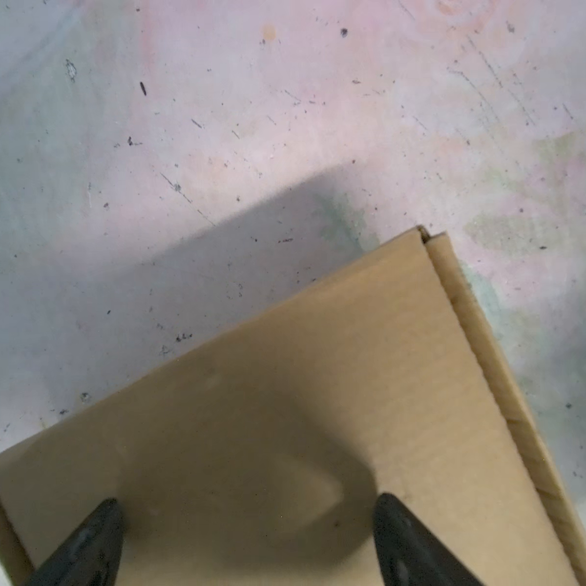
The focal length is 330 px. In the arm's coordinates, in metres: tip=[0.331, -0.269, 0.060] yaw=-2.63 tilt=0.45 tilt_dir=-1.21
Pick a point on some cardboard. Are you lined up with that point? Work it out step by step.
Cardboard: at (272, 396)
Spot straight below the gripper: (243, 511)
Error right in the picture: about 0.008 m
Error up in the picture: about 0.030 m
Picture right, in the arm's axes = (cos(yaw), sin(yaw)) = (cos(-2.63), sin(-2.63)) = (-0.872, -0.490)
Picture up, in the arm's axes = (-sin(yaw), cos(yaw)) = (0.490, -0.872)
Move = error right * picture right + error up * picture up = 0.008 * (-0.872, -0.490) + 0.030 * (0.490, -0.872) = (0.008, -0.030) m
Goal = tip + move = (0.331, -0.269) + (0.008, -0.030) = (0.339, -0.299) m
Distance to move = sqrt(0.008^2 + (-0.030)^2) = 0.031 m
Lined up (within 0.02 m)? 0.031 >= 0.02, so no
